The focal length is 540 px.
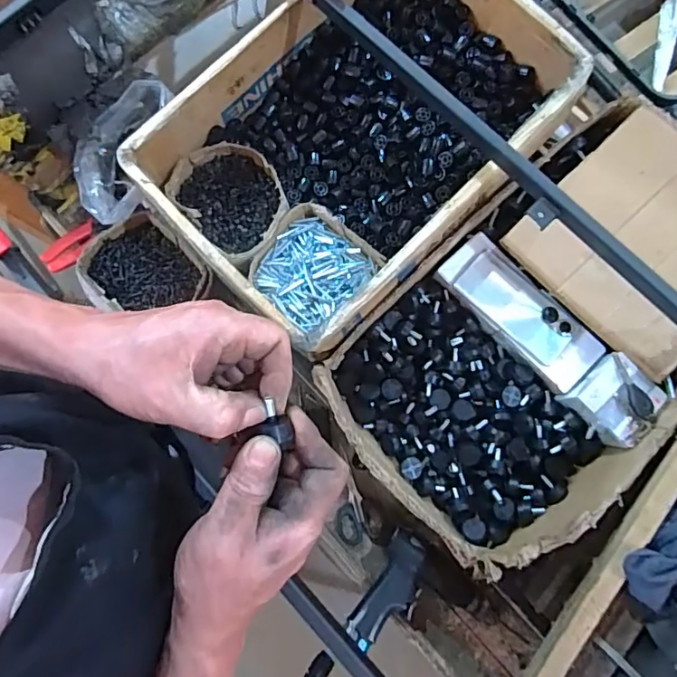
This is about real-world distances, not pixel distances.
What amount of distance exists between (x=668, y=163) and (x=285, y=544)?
25.81 inches

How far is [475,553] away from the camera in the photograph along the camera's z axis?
0.614 metres

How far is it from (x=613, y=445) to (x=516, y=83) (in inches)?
19.80

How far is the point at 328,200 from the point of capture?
776 millimetres

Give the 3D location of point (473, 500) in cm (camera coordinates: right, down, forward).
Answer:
(17.6, 20.5, 73.3)

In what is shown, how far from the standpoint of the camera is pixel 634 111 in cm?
68.4

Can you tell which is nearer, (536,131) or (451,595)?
(536,131)

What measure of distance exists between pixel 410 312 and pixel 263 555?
44.9cm

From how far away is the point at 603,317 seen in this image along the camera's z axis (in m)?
0.689

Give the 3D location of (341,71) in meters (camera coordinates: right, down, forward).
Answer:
(0.005, -0.395, 0.755)

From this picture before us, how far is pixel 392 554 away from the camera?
75.8cm

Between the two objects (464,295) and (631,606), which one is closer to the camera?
(631,606)

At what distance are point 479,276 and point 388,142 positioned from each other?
9.02 inches

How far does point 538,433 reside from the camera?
0.714 metres

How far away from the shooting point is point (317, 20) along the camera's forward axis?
2.357ft

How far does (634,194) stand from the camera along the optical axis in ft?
2.219

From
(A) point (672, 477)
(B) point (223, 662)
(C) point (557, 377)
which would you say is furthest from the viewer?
(C) point (557, 377)

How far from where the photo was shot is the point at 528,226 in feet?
2.258

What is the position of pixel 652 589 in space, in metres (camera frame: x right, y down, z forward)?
(0.307, 0.241, 0.564)

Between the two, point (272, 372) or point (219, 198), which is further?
point (219, 198)

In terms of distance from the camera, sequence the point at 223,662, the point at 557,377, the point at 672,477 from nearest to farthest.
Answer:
the point at 223,662, the point at 672,477, the point at 557,377

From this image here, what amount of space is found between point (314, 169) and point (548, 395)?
17.77 inches

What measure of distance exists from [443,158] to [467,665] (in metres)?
0.691
